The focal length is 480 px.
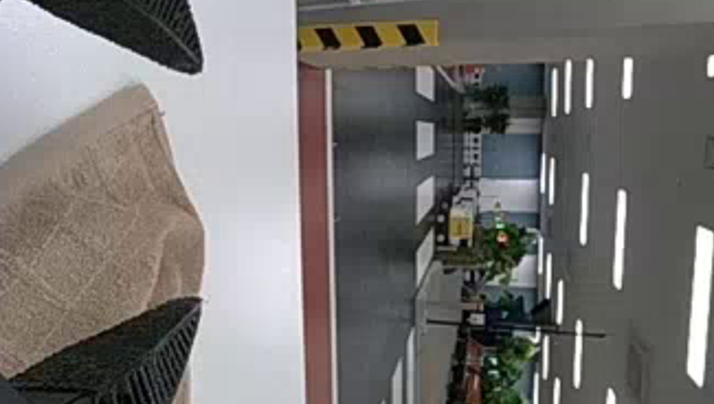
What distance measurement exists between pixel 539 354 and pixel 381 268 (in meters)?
5.571

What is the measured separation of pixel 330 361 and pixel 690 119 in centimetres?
359.9

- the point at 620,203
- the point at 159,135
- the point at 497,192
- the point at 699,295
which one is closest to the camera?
the point at 159,135

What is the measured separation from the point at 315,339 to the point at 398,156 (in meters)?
2.876

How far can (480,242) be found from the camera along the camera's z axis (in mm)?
8500

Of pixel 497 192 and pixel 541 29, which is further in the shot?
pixel 497 192

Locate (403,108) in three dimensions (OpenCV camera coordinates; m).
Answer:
(0.549, -1.096, 5.524)

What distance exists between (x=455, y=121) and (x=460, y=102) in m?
0.364

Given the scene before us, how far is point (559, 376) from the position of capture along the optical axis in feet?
26.560

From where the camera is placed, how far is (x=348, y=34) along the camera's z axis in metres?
2.089

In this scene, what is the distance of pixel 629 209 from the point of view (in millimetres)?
5586

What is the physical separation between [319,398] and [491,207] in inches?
245.68

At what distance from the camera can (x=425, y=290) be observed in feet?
23.230

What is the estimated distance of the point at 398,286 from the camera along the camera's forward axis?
552.4cm

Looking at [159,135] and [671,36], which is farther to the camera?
[671,36]

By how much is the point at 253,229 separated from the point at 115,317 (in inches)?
7.43

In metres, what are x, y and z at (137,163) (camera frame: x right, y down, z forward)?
(-0.145, -0.026, 0.324)

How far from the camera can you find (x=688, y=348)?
3.884 metres

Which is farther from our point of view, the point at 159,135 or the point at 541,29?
the point at 541,29

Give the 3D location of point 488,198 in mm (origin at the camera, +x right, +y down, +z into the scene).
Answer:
(2411, -62, 8544)

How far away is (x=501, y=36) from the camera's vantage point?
1.945m

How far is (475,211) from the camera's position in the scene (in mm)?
8658

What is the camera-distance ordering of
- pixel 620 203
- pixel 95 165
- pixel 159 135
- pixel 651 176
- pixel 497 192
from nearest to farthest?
pixel 95 165, pixel 159 135, pixel 651 176, pixel 620 203, pixel 497 192
